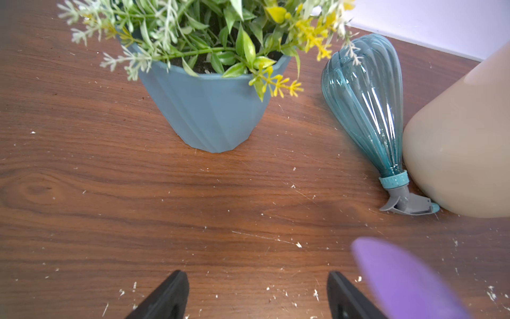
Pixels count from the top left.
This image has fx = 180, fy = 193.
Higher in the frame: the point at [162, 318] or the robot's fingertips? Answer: In the frame, the robot's fingertips appear higher than the point at [162, 318].
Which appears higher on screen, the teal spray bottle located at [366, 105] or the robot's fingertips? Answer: The teal spray bottle located at [366, 105] is higher in the image.
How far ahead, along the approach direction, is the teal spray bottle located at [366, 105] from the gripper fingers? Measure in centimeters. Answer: The teal spray bottle located at [366, 105]: 17.5 centimeters.
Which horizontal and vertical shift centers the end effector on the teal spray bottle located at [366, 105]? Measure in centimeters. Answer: Approximately 14.2 centimeters right and 5.6 centimeters up.
